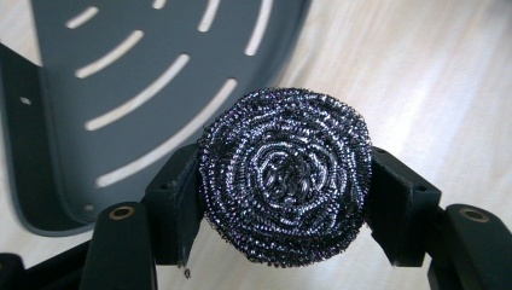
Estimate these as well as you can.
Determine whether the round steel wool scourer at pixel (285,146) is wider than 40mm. yep
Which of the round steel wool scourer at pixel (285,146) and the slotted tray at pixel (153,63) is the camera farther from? slotted tray
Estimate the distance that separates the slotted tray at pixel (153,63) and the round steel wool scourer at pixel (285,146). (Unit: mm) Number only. 152
